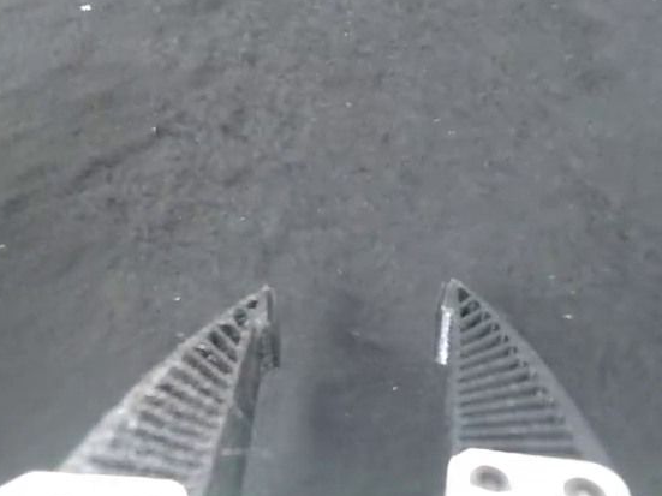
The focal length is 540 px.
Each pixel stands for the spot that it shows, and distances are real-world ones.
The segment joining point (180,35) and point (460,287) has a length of 11.2 centimetres.
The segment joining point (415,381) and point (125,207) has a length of 9.2 centimetres.
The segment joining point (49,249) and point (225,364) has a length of 7.4 centimetres.
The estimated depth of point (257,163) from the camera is 15.6 centimetres.
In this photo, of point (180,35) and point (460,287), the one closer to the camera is point (460,287).
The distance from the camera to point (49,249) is 14.7 centimetres.
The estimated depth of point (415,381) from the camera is 14.5 centimetres.
